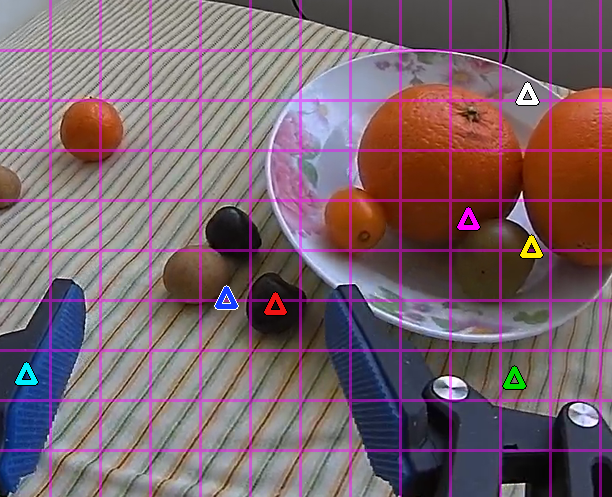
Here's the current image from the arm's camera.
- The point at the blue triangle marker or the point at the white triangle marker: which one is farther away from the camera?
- the point at the white triangle marker
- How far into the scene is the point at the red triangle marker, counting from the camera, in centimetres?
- Depth: 18.9 cm.
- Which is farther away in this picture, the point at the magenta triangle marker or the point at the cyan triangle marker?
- It would be the point at the magenta triangle marker.
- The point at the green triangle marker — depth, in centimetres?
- It's 18.2 cm away.
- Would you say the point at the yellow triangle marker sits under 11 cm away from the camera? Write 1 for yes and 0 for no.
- 0
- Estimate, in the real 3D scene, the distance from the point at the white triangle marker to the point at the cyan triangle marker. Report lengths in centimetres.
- About 26.4 cm.
